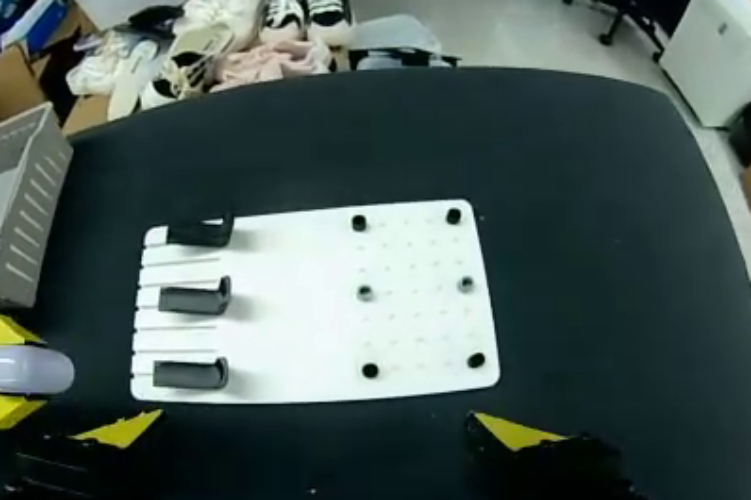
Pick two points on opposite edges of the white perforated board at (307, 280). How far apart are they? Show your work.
True span: about 15.7 cm
Opposite edges: (302, 213), (317, 401)
Span in pixels = sqrt((317 - 302)^2 + (401 - 213)^2) = 189 px
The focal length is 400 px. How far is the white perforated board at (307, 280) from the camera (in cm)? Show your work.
Depth = focal length * true span / span in pixels = 400 * 15.7 / 189 = 33.2 cm
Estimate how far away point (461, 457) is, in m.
0.263
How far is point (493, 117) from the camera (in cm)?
36.9
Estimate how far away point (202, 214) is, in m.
0.365
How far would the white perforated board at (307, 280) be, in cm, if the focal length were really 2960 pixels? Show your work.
Depth = focal length * true span / span in pixels = 2960 * 15.7 / 189 = 245.9 cm
